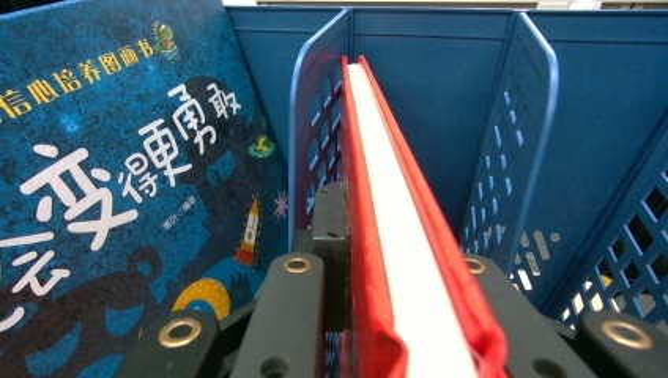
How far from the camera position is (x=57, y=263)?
0.115 m

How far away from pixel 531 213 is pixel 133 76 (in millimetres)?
238

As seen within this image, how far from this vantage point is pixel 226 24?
19.2 cm

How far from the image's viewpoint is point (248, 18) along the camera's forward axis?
194mm

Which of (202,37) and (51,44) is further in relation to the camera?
(202,37)

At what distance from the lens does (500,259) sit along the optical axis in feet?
0.418

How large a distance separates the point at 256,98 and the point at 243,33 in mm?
38

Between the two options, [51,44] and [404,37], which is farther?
[404,37]

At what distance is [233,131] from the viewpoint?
0.198 meters

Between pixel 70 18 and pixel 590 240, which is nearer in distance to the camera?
pixel 70 18

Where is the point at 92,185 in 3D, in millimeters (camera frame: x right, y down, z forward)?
(-89, -2, 125)

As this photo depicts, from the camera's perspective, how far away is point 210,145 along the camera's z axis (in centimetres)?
18.1

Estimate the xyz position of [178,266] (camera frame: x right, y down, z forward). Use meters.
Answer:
(-0.073, 0.037, 0.162)

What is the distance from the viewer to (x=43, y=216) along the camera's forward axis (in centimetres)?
11.1

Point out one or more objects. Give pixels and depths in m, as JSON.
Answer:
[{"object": "rack divider", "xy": [315, 134], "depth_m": 0.148}, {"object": "blue book", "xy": [118, 181], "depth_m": 0.135}]

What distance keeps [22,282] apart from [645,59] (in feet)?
0.864

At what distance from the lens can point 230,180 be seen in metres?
0.196

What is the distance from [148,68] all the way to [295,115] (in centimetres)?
7.4
